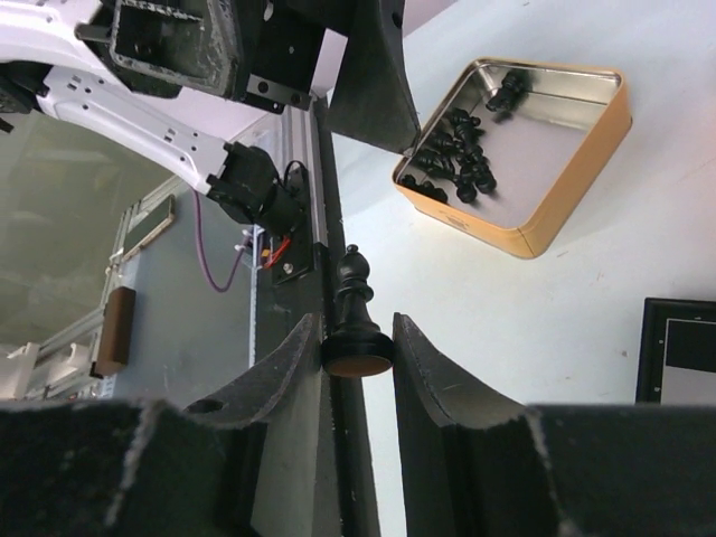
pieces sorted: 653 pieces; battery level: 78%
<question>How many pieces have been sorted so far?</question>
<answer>So far, 653 pieces have been sorted.</answer>
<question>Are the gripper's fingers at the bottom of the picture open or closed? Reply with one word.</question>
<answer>Closed</answer>
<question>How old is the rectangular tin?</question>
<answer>I can't tell the tin's age from a photo.</answer>
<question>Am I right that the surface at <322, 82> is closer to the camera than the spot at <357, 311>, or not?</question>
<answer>Nope.</answer>
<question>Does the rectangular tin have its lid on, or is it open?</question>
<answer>The tin is open, with no lid on it.</answer>
